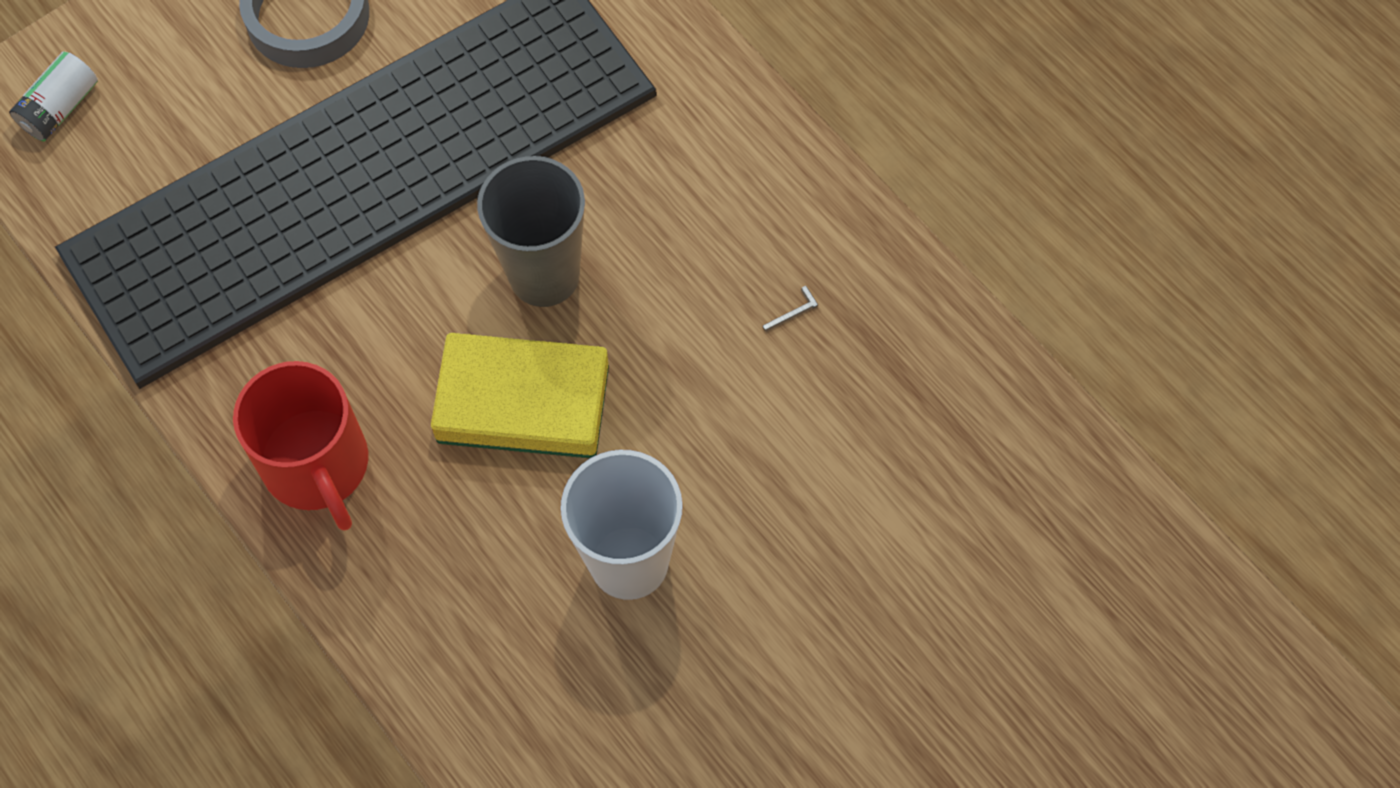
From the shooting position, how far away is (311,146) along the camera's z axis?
1.459m

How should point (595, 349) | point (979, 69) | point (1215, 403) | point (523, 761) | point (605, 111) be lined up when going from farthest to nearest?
1. point (979, 69)
2. point (1215, 403)
3. point (605, 111)
4. point (595, 349)
5. point (523, 761)

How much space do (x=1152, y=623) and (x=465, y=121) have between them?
609mm

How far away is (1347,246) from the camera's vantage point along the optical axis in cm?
247.6

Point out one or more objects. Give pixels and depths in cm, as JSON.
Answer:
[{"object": "battery", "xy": [53, 96], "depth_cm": 146.3}, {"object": "cup", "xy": [532, 218], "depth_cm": 140.7}]

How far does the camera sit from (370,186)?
1.445 meters

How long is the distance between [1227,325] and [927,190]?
40.6 cm

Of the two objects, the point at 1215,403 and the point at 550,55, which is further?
the point at 1215,403

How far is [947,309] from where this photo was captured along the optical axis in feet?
4.654

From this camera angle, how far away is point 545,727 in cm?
130.1

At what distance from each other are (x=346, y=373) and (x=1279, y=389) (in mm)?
1376

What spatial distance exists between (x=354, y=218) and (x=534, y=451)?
22.4 cm

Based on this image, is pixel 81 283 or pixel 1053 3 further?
pixel 1053 3

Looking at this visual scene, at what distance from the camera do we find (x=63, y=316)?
8.066 feet

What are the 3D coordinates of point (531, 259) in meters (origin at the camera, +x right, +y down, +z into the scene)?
(-0.113, -0.090, 1.335)

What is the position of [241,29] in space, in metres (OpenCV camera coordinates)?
(-0.351, -0.279, 1.521)

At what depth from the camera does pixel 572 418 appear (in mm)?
1357

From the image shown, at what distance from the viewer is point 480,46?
58.88 inches
